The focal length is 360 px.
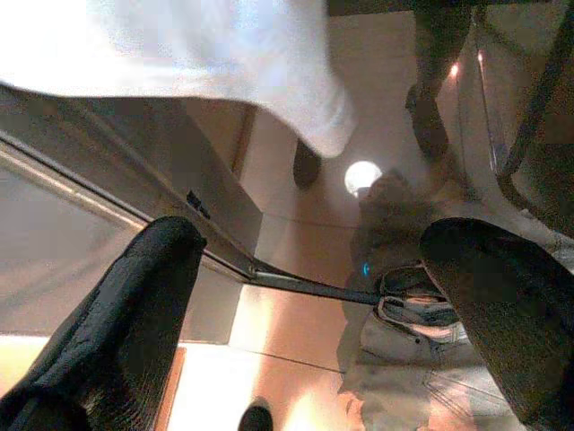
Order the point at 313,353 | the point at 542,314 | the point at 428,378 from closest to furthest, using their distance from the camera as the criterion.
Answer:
the point at 542,314 → the point at 428,378 → the point at 313,353

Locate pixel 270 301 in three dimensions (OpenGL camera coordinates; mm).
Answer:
(-32, -186, -739)

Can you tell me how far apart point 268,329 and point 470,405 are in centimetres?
36.3

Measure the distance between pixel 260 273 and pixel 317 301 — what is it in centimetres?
12.6

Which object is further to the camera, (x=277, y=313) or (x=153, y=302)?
(x=277, y=313)

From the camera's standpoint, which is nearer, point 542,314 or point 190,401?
point 542,314

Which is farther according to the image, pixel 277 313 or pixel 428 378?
pixel 277 313

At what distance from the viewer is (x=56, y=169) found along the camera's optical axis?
0.987 ft

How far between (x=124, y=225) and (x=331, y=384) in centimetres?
46.4

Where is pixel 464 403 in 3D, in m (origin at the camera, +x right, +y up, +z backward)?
(0.259, -0.281, -0.520)

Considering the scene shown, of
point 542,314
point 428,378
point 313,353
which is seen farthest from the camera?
point 313,353

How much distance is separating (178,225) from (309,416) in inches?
25.64

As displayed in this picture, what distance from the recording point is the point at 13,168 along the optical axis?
27.7cm

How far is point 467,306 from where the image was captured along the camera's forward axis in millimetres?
81

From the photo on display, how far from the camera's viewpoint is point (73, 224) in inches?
13.32

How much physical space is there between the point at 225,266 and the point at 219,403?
285mm

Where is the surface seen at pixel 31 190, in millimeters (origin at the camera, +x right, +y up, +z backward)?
(-209, 16, -296)

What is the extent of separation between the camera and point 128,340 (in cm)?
6.1

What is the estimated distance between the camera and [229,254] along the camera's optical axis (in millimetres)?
625

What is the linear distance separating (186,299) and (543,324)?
7.7cm

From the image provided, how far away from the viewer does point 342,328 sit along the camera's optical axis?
0.665 m

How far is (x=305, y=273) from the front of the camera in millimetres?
714

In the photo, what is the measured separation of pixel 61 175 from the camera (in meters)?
0.307
